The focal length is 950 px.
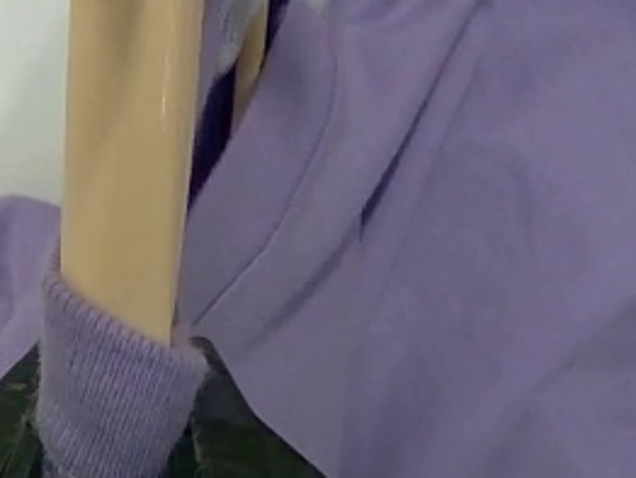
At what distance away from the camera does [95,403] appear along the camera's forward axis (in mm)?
92

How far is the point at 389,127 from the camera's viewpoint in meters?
0.245

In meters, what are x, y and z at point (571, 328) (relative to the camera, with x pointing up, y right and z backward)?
(-0.023, 0.062, -0.252)

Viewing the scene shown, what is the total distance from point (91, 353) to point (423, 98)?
0.571ft

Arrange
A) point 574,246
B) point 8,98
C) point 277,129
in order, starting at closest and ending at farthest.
1. point 277,129
2. point 574,246
3. point 8,98

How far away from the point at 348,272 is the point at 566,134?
0.073 metres

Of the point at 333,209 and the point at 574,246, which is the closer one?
the point at 333,209

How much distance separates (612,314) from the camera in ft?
0.833

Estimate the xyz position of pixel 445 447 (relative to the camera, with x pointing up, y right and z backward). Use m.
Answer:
(-0.052, 0.031, -0.242)

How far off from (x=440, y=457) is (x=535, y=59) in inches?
4.33

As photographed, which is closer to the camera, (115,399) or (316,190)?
(115,399)

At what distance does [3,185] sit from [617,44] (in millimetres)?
185

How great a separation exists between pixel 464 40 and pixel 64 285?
187 millimetres

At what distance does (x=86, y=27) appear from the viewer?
9.5 centimetres

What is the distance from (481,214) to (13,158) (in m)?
0.145

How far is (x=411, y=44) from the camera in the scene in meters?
0.251

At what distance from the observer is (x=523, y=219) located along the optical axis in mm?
258

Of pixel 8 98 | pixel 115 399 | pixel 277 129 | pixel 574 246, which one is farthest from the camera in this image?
pixel 8 98

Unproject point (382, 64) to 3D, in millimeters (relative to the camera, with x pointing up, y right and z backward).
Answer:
(44, 15, -247)

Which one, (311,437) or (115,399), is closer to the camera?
(115,399)

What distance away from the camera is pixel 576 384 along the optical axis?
24.9cm

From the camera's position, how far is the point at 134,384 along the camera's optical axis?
0.093 metres

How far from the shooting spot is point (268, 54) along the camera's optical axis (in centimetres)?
20.9
